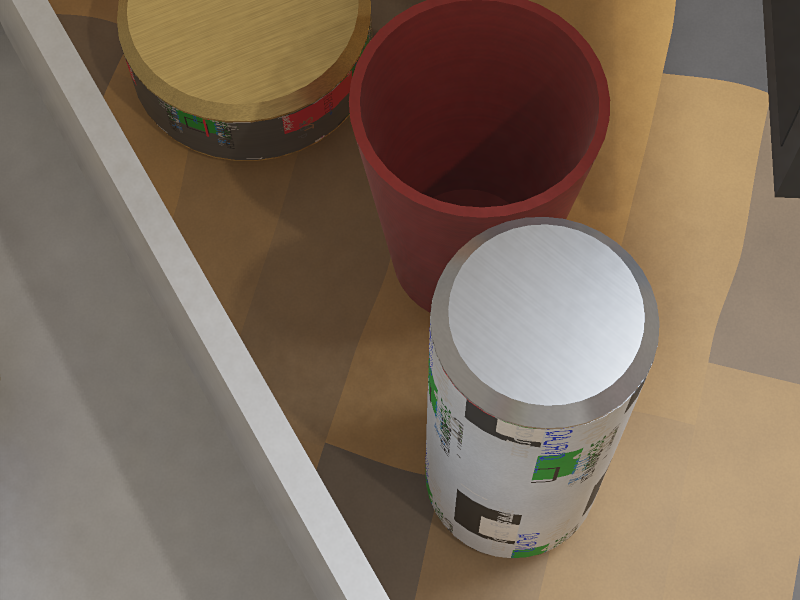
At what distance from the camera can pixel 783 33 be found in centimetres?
38.2

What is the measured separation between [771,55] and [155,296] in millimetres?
195

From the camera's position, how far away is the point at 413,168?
18.62 inches

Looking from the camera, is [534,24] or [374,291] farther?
[374,291]

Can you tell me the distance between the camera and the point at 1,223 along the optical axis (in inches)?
19.46

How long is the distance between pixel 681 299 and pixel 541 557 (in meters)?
0.099

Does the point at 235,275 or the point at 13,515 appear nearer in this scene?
the point at 13,515

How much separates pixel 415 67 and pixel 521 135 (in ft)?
0.156

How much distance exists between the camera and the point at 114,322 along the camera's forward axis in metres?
0.480

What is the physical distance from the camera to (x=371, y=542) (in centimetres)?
45.4

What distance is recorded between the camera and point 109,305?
1.582ft

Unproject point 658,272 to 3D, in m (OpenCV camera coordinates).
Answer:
(0.086, -0.009, 0.489)

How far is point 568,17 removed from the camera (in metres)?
0.528

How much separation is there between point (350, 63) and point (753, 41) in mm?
148

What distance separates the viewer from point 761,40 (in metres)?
0.524

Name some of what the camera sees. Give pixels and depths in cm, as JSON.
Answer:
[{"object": "cup", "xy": [473, 125], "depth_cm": 46.6}]

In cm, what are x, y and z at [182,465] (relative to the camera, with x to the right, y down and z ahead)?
(-6.8, 5.2, 46.1)

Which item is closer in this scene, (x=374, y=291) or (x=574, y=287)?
(x=574, y=287)
